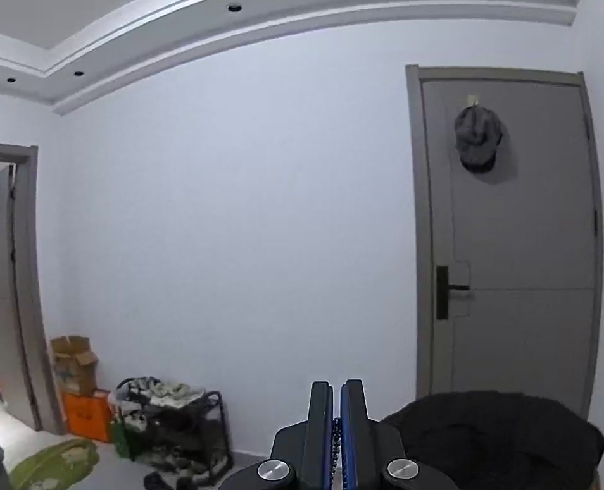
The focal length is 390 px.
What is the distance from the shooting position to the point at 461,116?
5.136 ft

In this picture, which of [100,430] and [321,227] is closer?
[321,227]

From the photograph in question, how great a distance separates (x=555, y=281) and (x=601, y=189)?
0.494 m

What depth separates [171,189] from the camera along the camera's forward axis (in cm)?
208.2

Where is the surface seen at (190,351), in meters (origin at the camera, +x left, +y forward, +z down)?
(0.629, 2.055, 0.576)

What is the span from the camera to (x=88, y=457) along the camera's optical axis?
1.961 m

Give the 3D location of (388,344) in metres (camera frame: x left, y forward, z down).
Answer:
(-0.397, 1.728, 0.458)

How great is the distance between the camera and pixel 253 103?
6.327 ft

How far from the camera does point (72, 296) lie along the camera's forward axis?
2372mm

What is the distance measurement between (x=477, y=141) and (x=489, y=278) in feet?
1.978

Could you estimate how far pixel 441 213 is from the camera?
164.2 cm

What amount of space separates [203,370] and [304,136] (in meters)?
1.345

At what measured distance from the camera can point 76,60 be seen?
1.902 meters

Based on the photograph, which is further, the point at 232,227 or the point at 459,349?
the point at 232,227

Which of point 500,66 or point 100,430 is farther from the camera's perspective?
point 100,430

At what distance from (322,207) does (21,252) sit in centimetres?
214.7

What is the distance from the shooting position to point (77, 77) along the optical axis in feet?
6.954

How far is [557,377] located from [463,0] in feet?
6.124

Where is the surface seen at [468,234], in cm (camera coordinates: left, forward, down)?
(-72.4, 160.6, -5.7)

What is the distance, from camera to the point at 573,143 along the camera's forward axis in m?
1.443

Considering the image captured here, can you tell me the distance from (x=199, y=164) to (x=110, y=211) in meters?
0.705
